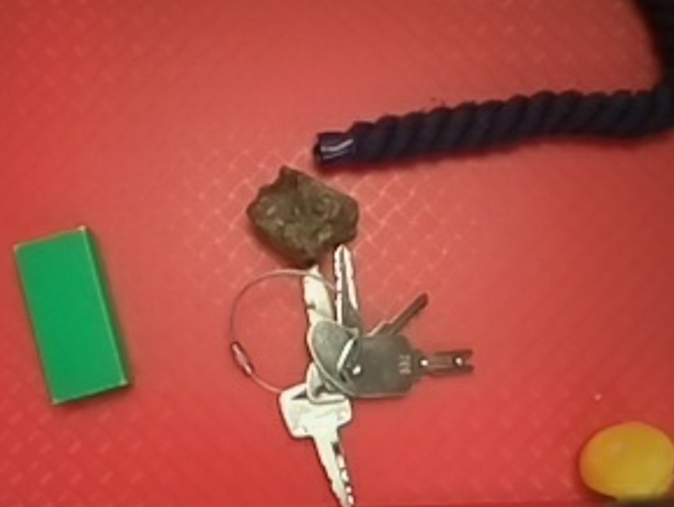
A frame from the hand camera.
How distant is the keys at x=349, y=363 from the green block at x=70, y=315? Measure in millimetres.
110
Guess how far the green block at x=70, y=315 is from the lens. Measure in millimetres.
292
Depth reading at the keys at x=349, y=363? Measure in millimetres.
298
